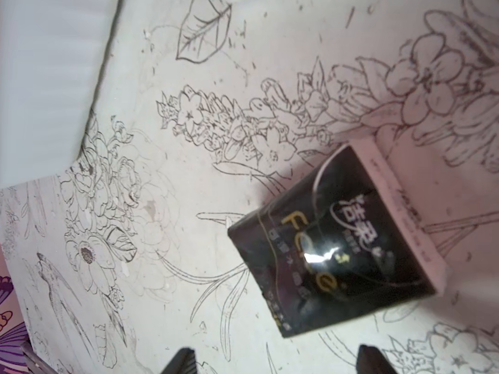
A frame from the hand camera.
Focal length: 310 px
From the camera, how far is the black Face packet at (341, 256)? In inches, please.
Maybe 3.7 inches.

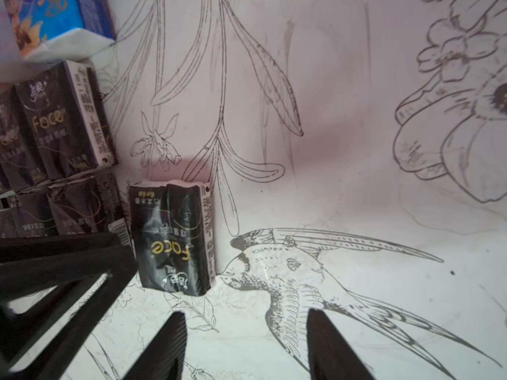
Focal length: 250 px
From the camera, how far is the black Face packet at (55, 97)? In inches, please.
Maybe 6.0 inches.

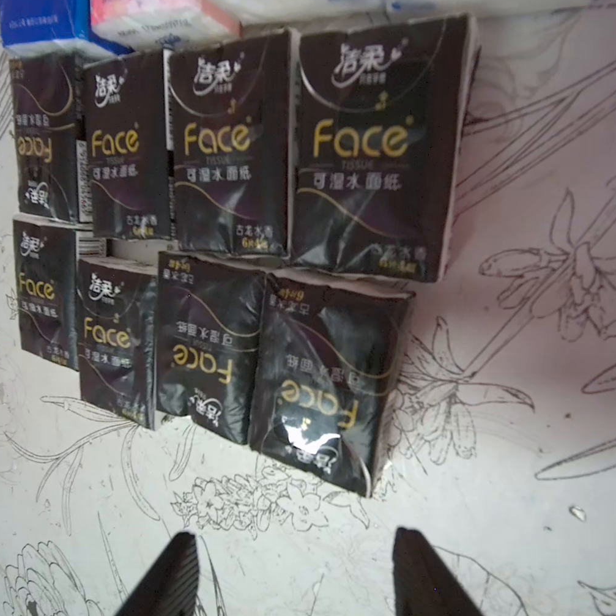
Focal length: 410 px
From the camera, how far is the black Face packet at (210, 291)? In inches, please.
Maybe 5.8 inches.

